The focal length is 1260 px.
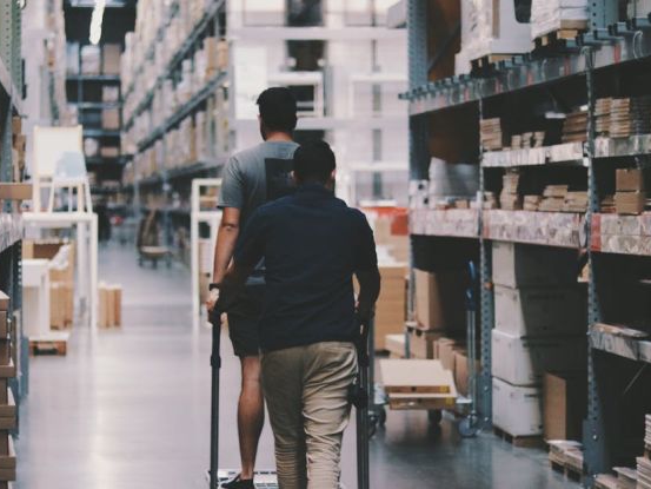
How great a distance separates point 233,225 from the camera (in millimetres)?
5579

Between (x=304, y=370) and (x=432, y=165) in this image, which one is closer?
(x=304, y=370)

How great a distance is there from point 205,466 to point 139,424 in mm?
1372

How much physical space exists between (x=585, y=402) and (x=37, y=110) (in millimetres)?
11291

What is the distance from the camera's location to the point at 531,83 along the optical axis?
685 centimetres

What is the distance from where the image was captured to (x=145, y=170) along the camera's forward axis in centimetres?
3438

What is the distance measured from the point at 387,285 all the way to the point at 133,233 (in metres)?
31.1

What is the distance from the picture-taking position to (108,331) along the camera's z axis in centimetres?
1391

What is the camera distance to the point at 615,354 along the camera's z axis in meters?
5.99

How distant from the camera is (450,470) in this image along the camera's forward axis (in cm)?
663

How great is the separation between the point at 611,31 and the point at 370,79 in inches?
407

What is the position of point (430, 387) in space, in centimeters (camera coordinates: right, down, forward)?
(61, 83, 742)

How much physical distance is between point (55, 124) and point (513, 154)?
1772cm

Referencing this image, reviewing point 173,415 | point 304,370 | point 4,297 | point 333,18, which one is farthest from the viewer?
point 333,18

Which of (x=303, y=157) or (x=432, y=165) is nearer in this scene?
(x=303, y=157)

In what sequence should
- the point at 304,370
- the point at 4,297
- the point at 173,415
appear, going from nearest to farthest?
the point at 304,370 < the point at 4,297 < the point at 173,415

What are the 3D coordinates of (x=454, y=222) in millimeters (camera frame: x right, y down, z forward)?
(842, -146, 8260)

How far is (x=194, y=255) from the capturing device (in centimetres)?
1603

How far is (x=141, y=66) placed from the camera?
1365 inches

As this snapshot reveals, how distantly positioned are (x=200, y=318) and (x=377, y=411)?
784cm

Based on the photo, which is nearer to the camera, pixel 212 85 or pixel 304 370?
pixel 304 370

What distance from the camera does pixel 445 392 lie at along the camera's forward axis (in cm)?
743

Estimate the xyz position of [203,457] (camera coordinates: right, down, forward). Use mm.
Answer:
(-678, 1181, 6985)
